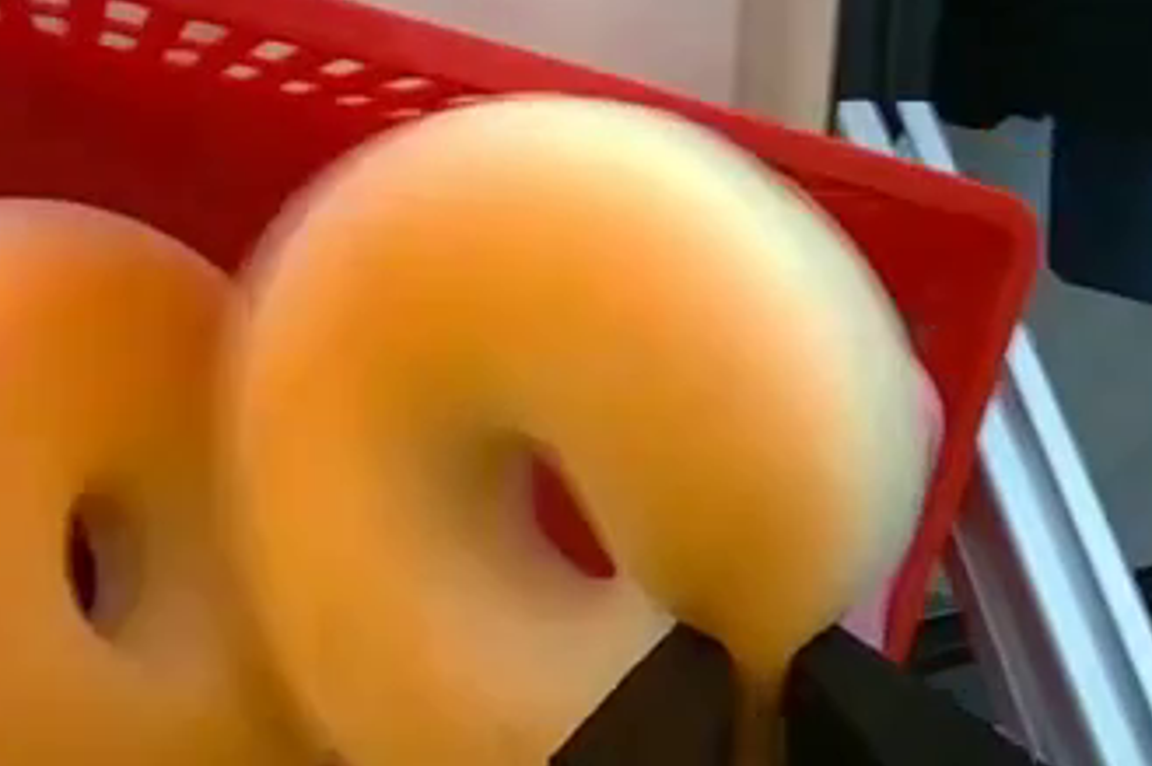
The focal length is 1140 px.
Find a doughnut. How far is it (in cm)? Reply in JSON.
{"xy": [579, 470], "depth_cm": 10.4}
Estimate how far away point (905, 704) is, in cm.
8.5
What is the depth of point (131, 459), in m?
0.119
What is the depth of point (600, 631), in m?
0.113
